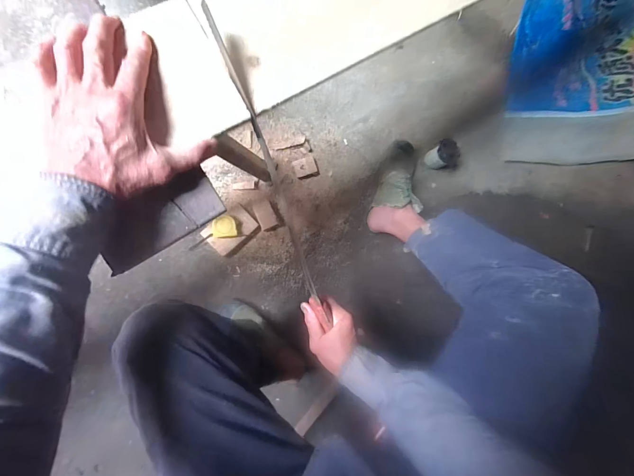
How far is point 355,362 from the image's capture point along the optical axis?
1.430ft

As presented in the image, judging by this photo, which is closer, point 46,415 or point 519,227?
point 46,415

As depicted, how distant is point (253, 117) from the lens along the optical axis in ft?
1.035

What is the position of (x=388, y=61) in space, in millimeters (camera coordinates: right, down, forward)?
(196, -486, 829)

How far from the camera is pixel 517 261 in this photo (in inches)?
17.92

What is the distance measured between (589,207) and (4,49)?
50.15 inches

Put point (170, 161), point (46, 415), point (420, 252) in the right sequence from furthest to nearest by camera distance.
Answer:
point (420, 252), point (170, 161), point (46, 415)

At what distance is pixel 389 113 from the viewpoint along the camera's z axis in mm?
852

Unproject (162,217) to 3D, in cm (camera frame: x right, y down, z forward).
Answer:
(-16.1, -2.1, 31.5)

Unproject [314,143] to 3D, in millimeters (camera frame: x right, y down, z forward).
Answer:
(-6, -255, 812)

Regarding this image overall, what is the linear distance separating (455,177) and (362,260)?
0.365 metres

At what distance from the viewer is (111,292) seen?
2.400 feet

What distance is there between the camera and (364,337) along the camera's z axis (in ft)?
2.667

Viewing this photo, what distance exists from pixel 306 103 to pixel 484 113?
511mm

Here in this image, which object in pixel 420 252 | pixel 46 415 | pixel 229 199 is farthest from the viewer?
pixel 229 199

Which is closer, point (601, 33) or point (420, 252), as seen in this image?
point (420, 252)

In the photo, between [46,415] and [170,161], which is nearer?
[46,415]

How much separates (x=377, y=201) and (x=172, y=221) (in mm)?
564

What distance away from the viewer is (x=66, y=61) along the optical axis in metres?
0.263

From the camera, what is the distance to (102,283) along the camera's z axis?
72.6 centimetres

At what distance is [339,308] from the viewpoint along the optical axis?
1.479 feet

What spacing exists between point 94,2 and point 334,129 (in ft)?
1.922

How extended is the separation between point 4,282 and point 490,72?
3.521 ft
